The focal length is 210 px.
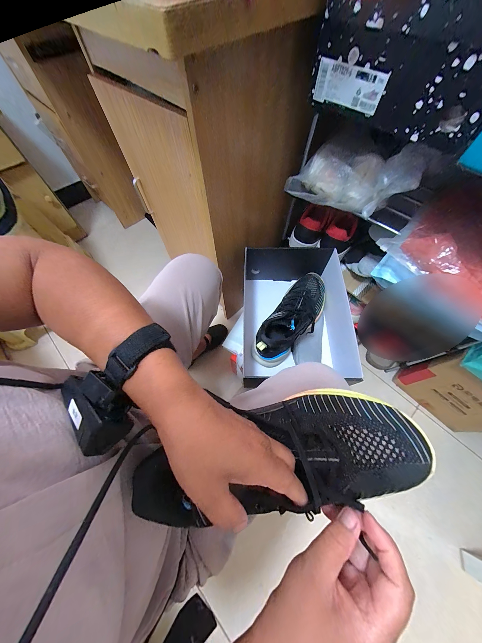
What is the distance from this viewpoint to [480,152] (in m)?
0.262

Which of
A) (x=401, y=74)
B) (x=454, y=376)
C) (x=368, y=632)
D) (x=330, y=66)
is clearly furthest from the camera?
(x=454, y=376)

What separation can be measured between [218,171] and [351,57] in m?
0.269

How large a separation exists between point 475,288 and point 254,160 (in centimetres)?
50.8

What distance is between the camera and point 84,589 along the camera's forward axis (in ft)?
0.453

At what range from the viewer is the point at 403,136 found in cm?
31.1

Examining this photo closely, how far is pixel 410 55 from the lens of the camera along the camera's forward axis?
26.2 cm

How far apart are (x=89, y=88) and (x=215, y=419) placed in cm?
69.8

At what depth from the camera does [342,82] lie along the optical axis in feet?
1.062

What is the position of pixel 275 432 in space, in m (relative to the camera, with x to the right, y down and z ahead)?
(0.035, 0.115, 0.216)

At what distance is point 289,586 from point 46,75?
112.3cm

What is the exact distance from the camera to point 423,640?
18.46 inches

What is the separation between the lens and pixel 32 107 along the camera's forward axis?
0.790 m

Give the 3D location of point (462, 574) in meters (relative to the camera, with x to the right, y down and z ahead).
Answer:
(0.538, 0.615, 0.510)

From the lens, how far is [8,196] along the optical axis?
1.960 ft

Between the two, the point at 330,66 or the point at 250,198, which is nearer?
the point at 330,66

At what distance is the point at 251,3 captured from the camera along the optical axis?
0.786 ft

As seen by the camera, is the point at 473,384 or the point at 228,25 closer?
the point at 228,25

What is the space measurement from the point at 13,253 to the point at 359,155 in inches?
22.30

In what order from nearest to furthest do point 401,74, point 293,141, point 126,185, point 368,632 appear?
point 368,632
point 401,74
point 293,141
point 126,185

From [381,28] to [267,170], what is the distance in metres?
0.291

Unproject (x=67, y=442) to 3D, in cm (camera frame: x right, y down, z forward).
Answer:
(-14.1, 9.8, 17.0)
